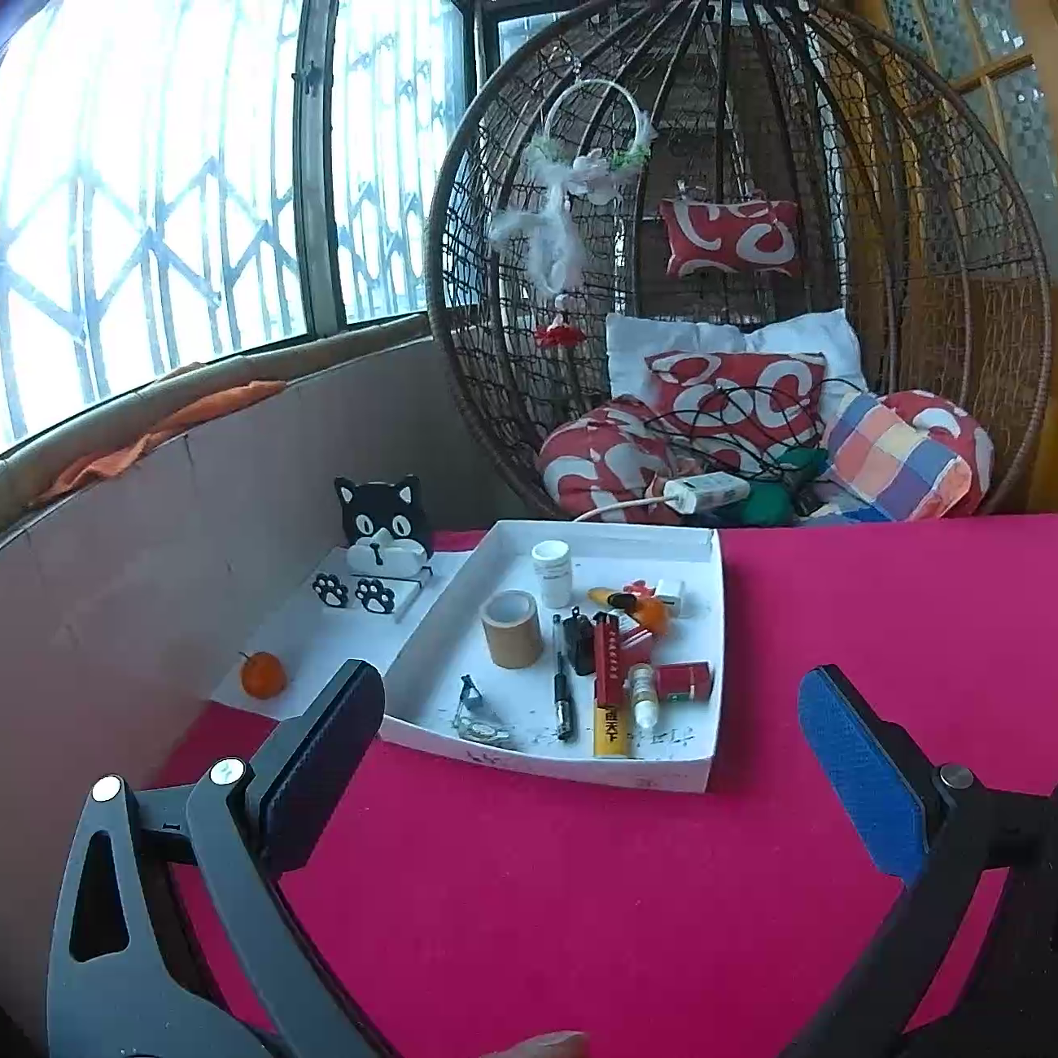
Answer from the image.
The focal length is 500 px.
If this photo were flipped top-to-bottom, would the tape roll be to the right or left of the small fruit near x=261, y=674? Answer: Right.
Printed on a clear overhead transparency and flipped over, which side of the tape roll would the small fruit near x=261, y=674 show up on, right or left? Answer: Right.
